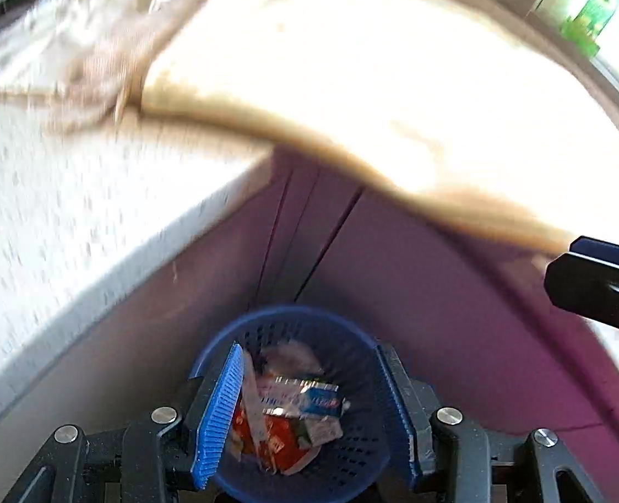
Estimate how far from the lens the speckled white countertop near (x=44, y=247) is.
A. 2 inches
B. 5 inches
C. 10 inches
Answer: B
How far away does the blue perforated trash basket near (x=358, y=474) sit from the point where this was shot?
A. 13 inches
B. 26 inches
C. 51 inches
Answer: A
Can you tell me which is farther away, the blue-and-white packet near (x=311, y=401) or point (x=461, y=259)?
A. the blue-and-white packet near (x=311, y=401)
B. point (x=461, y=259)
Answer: A
